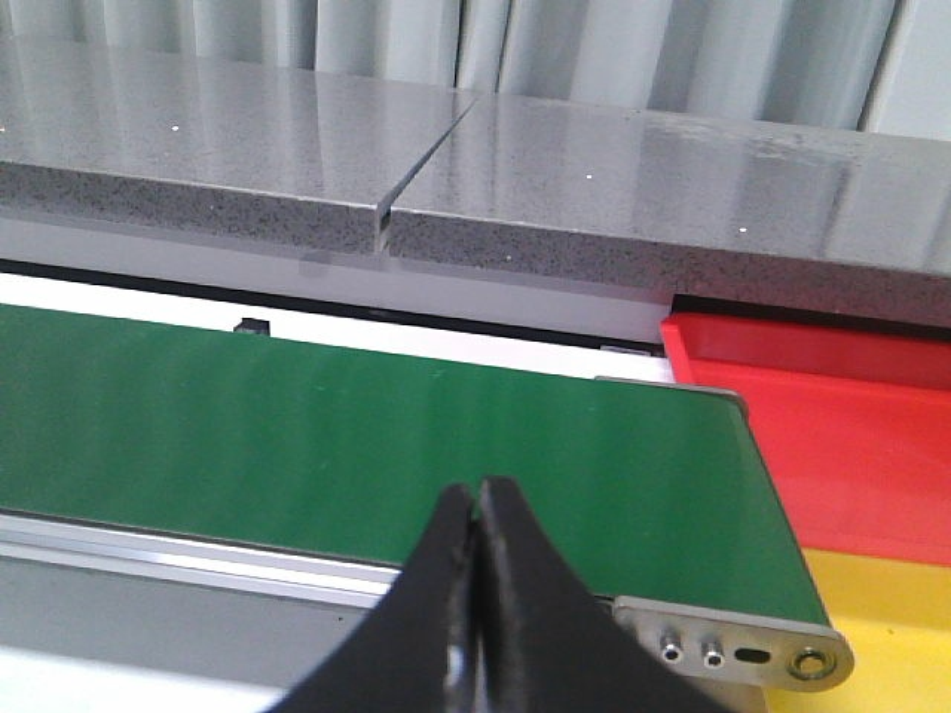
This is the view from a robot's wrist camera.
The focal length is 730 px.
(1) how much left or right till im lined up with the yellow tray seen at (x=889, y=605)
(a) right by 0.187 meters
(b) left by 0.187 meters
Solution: (a)
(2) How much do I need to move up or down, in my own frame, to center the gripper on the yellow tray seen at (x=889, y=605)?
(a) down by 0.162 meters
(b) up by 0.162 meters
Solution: (a)
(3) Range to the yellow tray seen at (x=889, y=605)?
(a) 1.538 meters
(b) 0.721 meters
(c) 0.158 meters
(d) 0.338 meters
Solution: (d)
